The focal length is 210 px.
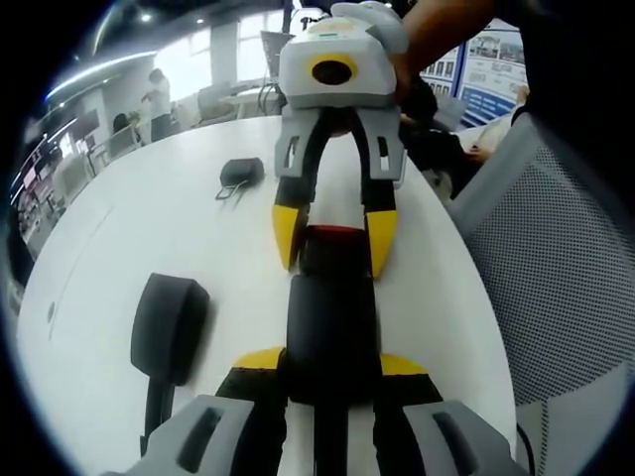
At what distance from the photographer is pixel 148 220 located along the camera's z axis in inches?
7.96

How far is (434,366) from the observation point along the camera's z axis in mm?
118

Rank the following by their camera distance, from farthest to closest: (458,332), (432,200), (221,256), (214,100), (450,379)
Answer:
(214,100), (432,200), (221,256), (458,332), (450,379)

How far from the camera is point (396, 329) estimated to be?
0.14 meters

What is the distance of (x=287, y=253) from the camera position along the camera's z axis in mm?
156

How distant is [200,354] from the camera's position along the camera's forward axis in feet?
0.38

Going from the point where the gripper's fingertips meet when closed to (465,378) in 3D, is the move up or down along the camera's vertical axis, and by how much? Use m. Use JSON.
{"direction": "down", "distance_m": 0.031}

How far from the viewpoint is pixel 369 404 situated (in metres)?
0.10

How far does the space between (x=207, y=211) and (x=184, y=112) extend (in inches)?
172.16

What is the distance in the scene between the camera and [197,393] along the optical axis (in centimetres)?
9.6

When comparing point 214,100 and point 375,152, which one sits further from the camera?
point 214,100

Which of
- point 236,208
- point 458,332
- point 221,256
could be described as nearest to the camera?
point 458,332

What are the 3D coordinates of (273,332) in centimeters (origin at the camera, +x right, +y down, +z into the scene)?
(-3.6, 5.2, 13.2)

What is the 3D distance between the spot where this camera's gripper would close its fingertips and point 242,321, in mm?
67

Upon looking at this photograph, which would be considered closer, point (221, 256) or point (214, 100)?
point (221, 256)

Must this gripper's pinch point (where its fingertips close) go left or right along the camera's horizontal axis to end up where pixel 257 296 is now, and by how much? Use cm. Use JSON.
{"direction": "left", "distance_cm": 5.6}

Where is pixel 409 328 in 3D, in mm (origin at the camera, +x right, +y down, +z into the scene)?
(60, 53, 138)

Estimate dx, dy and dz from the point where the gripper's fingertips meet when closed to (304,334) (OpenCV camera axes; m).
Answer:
(-0.015, -0.018, -0.013)

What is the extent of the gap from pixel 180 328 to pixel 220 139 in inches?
18.48

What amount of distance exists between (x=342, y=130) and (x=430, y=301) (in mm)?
168

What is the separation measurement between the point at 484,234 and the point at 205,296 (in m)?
0.29

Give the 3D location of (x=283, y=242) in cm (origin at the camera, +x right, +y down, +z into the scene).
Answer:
(-3.3, -1.0, 15.4)

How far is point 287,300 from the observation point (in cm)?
14.9

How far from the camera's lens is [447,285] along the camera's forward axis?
6.46 inches

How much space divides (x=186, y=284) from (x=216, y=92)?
3900mm

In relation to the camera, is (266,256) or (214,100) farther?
(214,100)

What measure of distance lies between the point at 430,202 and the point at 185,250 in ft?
0.96
